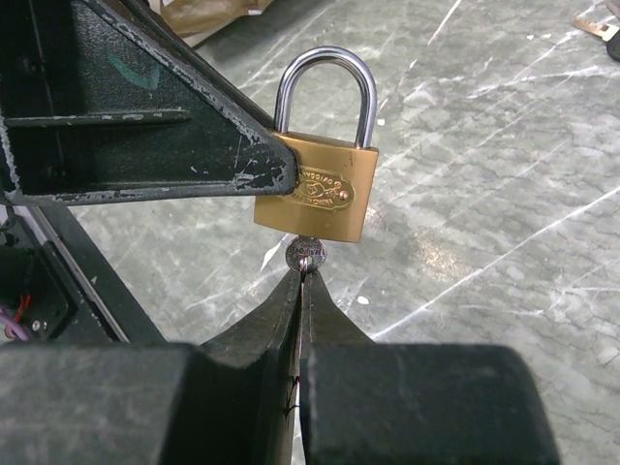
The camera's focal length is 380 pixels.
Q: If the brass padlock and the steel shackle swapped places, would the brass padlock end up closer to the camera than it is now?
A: No.
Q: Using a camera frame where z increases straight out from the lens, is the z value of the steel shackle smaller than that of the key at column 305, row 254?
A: No.
